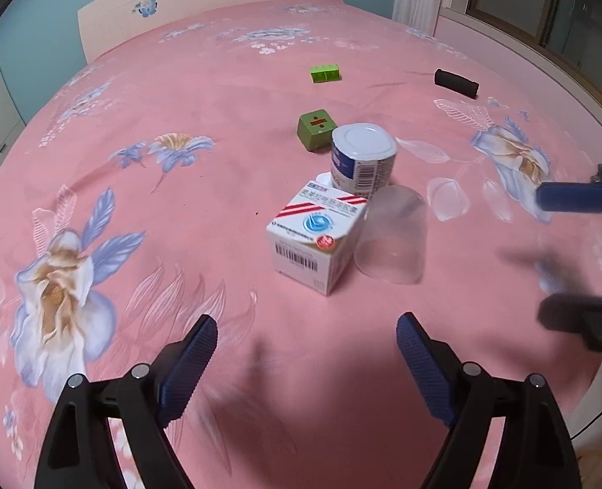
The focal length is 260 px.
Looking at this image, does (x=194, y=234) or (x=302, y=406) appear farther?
(x=194, y=234)

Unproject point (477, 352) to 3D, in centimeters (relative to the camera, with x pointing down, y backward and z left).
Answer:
(7.1, -12.9, -11.5)

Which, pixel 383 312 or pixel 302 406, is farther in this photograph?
pixel 383 312

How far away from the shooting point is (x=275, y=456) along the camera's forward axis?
0.108m

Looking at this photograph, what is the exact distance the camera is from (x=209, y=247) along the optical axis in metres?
0.192

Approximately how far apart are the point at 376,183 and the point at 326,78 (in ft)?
0.865

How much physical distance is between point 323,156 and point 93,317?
0.859ft

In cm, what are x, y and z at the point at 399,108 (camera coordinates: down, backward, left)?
(-19.0, -30.2, -13.5)

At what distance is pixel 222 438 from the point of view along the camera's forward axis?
11.3cm

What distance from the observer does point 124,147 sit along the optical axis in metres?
0.270

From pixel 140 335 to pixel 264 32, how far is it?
82.0 centimetres

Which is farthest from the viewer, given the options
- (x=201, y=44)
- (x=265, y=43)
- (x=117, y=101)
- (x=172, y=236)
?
(x=201, y=44)

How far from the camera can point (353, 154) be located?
0.166 meters

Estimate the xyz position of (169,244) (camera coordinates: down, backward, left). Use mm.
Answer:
(0, -193, 108)

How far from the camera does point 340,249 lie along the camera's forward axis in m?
0.146

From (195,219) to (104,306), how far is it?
111 millimetres

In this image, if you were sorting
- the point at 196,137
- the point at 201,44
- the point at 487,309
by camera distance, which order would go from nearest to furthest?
the point at 487,309 → the point at 196,137 → the point at 201,44

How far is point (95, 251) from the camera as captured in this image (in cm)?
18.9

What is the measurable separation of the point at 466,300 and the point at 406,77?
1.329 feet

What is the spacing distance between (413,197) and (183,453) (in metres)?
0.239

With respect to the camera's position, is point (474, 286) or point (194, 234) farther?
point (194, 234)

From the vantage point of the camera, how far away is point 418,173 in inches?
9.15

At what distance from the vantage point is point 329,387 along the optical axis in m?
0.134
